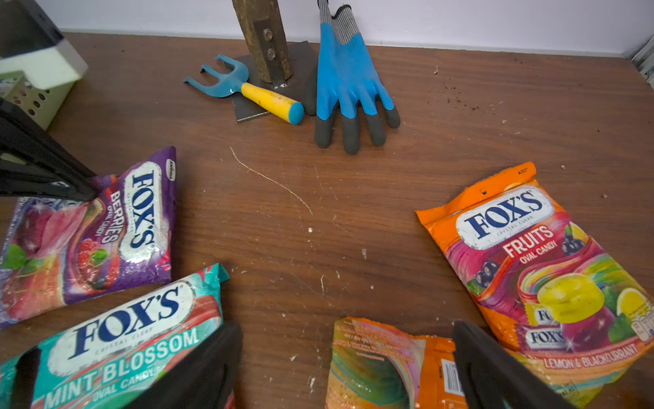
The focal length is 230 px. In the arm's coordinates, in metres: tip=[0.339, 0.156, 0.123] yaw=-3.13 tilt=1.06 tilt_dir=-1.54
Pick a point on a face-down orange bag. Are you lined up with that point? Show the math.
Face-down orange bag: pixel (382, 364)
Where the gripper would land, going straight down: (343, 352)
Gap right in the picture: about 0.027 m
Gap up in the picture: about -0.006 m
Picture right, in the arm's axes = (cos(yaw), sin(yaw)) = (cos(-3.13), sin(-3.13)) = (-1.000, -0.012)
Picture up, in the arm's axes = (-sin(yaw), cos(yaw)) = (0.012, -1.000)
Move = gap right * picture right + gap up * picture up = 0.027 * (-1.000, -0.012) + (-0.006) * (0.012, -1.000) = (-0.027, 0.006) m
New position = tip + move = (0.339, 0.156) + (-0.027, 0.006) = (0.312, 0.162) m
Distance to move = sqrt((-0.027)^2 + 0.006^2) = 0.028 m
Lined up (within 0.02 m)? 0.028 >= 0.02, so no
